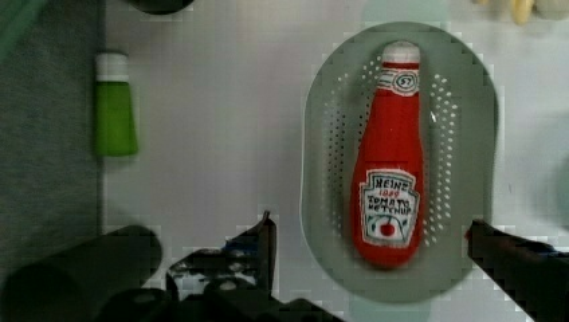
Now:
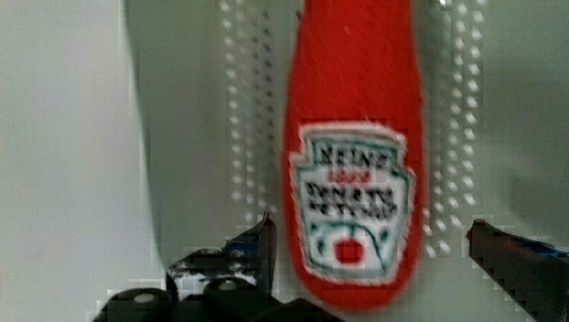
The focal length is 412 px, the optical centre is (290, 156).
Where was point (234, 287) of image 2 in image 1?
on the gripper
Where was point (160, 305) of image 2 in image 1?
on the gripper
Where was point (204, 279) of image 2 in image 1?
on the gripper
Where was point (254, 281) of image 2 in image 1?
on the gripper
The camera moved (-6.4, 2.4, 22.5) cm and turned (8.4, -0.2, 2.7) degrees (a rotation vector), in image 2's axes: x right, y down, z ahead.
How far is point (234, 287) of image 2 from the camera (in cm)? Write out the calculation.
Match in image 1: it moves with the camera, so can't triangulate
Estimated depth ≈ 10.1 cm
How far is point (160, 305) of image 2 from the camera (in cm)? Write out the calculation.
Match in image 1: it moves with the camera, so can't triangulate
Estimated depth ≈ 9.4 cm
